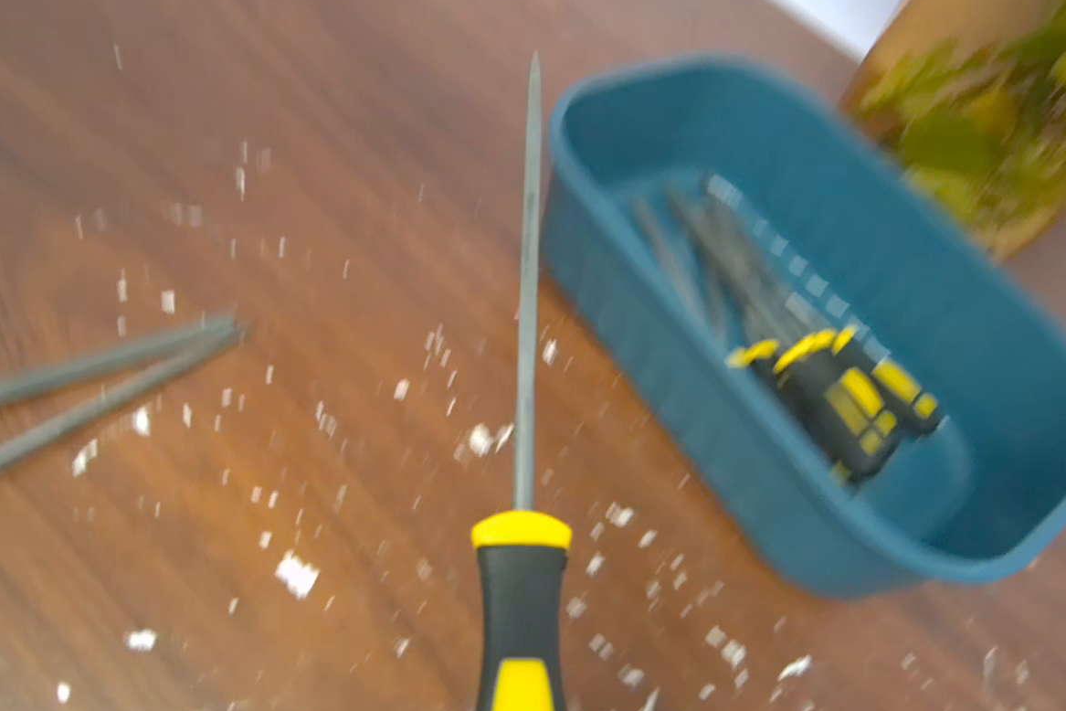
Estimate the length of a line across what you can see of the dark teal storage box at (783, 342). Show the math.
True span ≈ 16.4 cm
Endpoints: (682, 448), (921, 200)
Span in the image = √((921 − 682)² + (448 − 200)²) = 344 px
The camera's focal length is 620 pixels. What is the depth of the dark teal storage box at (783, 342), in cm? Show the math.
Depth = focal length × true span ÷ span in the image = 620 × 16.4 ÷ 344 = 29.6 cm
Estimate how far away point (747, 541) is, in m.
0.273
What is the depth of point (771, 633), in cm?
25.4
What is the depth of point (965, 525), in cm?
26.9
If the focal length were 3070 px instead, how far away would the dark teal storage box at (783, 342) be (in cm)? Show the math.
Depth = focal length × true span ÷ span in the image = 3070 × 16.4 ÷ 344 = 146.4 cm
